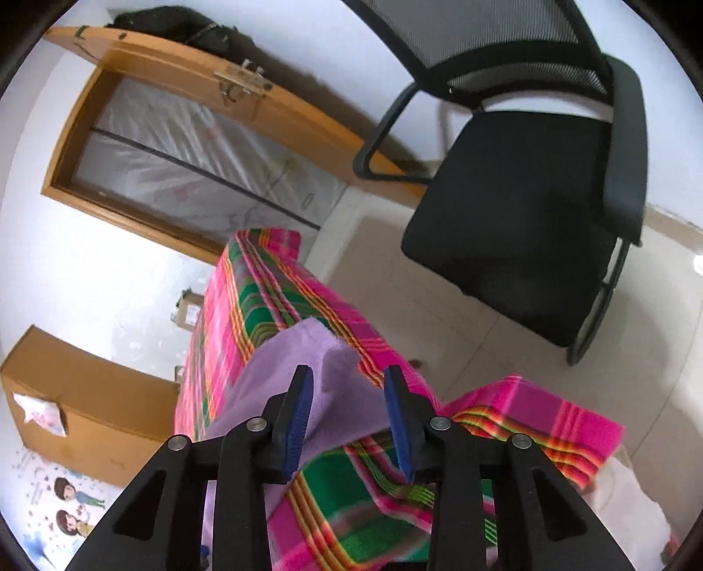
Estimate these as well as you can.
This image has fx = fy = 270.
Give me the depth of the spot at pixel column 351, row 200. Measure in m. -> Along the camera's viewing axis, the spot at pixel column 351, row 200 is 1.781 metres out.
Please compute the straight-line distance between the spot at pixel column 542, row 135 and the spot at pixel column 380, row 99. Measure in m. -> The spot at pixel column 542, row 135 and the spot at pixel column 380, row 99 are 0.647 metres apart.
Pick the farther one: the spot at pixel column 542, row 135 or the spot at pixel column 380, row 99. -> Seen from the camera, of the spot at pixel column 542, row 135 and the spot at pixel column 380, row 99 the further one is the spot at pixel column 380, row 99.
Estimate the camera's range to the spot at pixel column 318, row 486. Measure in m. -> The distance from the camera to the spot at pixel column 318, row 486 is 0.126 metres.
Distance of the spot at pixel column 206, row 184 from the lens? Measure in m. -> Measured from the camera, the spot at pixel column 206, row 184 is 1.468 metres away.
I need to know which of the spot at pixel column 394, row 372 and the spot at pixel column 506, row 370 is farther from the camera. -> Looking at the spot at pixel column 394, row 372 and the spot at pixel column 506, row 370, the one further back is the spot at pixel column 506, row 370.
